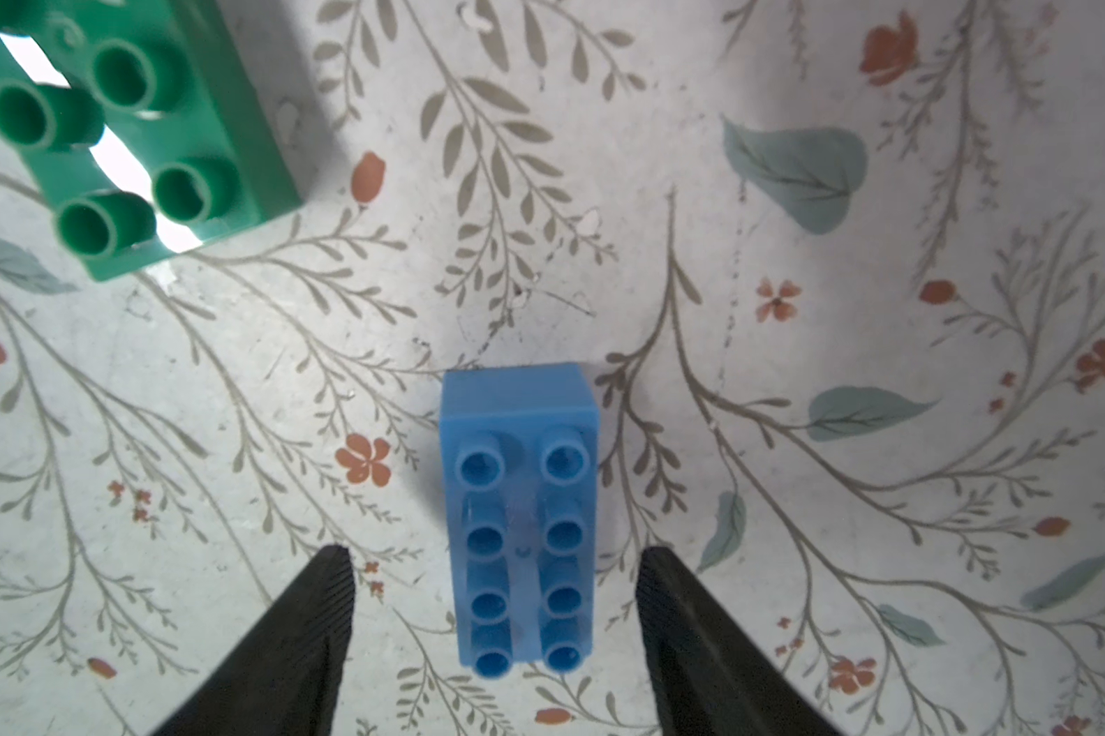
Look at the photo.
Tell me how long the light-blue brick is, end to end.
A: 2.5 in
B: 1.2 in
C: 1.7 in
A
How wide does the hand have to open to take the light-blue brick?
A: 2.0 in
B: 1.2 in
B
Depth estimate for the tabletop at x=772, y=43, please.
A: 7.9 in
B: 3.6 in
B
